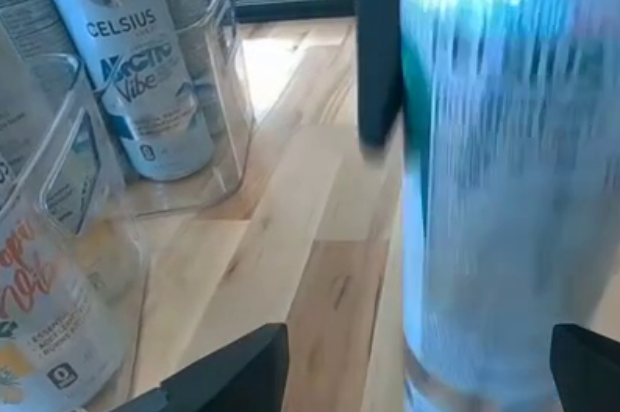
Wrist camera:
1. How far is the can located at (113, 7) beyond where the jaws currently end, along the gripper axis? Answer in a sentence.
Only counting the approach direction, the can located at (113, 7) is forward of the fingertip plane by 0.202 m.
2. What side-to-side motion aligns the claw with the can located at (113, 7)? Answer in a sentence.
The arm's lateral step to align the jaws with the can located at (113, 7) is 0.154 m to the left.
